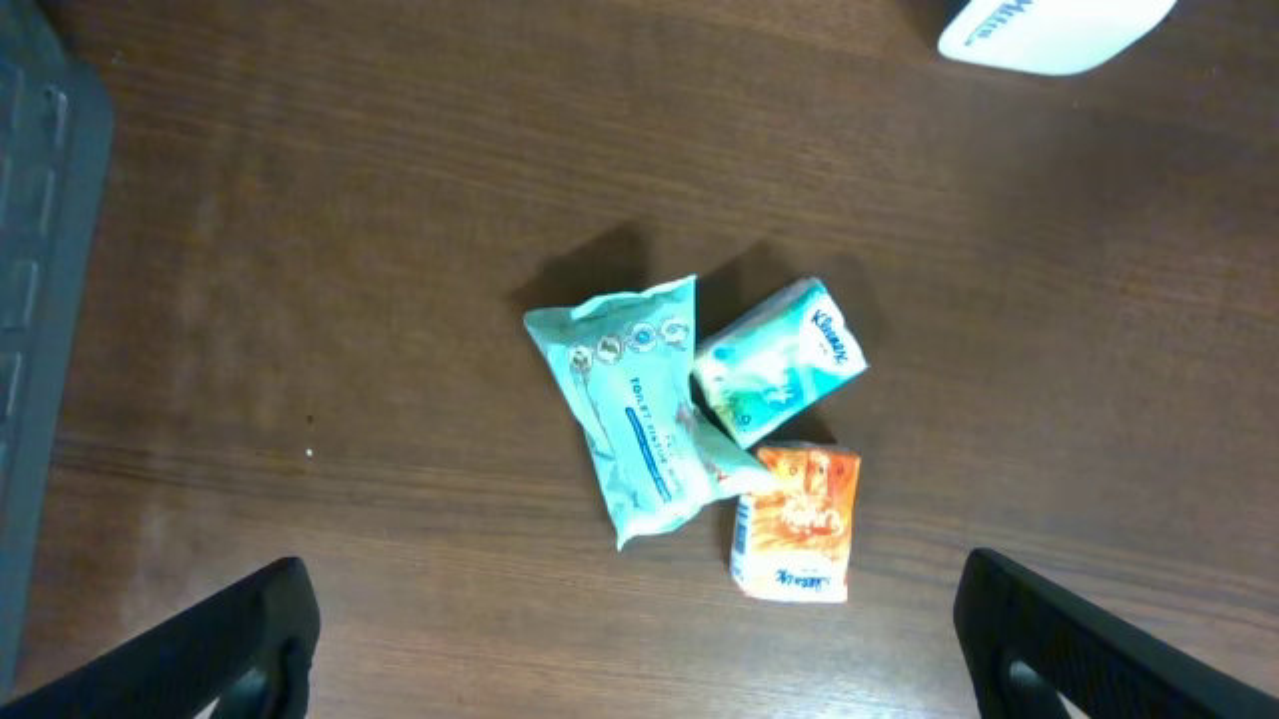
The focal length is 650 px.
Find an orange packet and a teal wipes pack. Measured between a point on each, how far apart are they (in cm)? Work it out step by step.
Orange packet: at (792, 540), depth ≈ 31.2 cm
Teal wipes pack: at (614, 342), depth ≈ 29.4 cm
Difference across the image ≈ 12.7 cm
Depth difference = 31.2 - 29.4 = 1.8 cm
Straight-line distance = √(difference across the image² + depth difference²) = √(12.7² + 1.8²) = 12.8 cm
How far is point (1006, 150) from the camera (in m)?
0.35
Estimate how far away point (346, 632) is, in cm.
31.7
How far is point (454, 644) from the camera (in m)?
0.32
